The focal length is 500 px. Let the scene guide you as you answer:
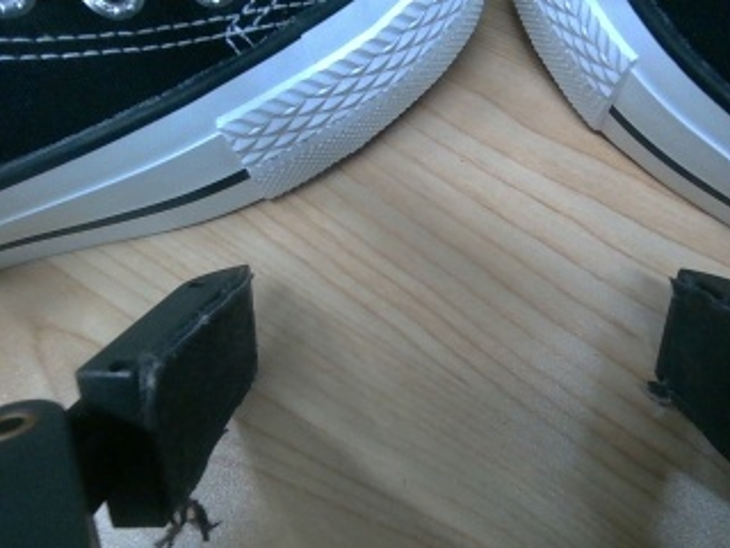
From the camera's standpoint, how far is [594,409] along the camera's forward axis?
9.5 cm

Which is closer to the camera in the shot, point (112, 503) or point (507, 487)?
point (112, 503)

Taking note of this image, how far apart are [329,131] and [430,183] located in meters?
0.029

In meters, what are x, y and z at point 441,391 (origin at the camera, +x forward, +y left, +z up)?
(0.099, -0.016, -0.024)

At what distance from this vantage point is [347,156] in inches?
5.04

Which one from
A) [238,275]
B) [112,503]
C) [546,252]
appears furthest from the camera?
[546,252]

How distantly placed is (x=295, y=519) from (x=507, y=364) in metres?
0.050

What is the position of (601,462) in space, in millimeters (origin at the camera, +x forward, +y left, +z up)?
(91, -45, -36)

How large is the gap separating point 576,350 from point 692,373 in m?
0.026

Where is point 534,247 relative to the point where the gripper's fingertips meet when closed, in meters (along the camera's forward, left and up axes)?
(0.001, -0.021, 0.012)

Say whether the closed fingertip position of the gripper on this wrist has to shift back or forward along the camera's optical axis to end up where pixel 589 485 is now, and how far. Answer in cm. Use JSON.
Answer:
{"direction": "back", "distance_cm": 2.2}

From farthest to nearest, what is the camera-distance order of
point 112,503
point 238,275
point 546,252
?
point 546,252, point 238,275, point 112,503

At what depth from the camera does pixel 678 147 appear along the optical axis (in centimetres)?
10.2

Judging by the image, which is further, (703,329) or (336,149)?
(336,149)

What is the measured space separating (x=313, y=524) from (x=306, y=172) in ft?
0.243

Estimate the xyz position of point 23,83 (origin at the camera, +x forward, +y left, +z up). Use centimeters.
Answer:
(8.6, 5.6, 3.1)

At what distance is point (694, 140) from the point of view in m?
0.098

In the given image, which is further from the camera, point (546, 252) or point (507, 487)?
point (546, 252)

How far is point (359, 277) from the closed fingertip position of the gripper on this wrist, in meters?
0.020

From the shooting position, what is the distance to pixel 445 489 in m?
0.091

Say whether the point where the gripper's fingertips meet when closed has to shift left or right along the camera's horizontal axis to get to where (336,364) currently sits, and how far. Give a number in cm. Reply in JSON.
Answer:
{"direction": "left", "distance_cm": 2.4}

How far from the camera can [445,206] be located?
11.9 cm

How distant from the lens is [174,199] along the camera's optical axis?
11.0cm

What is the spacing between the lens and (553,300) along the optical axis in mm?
106

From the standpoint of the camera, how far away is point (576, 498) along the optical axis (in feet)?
0.289

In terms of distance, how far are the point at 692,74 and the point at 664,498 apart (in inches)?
3.21

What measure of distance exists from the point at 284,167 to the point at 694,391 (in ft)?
0.297
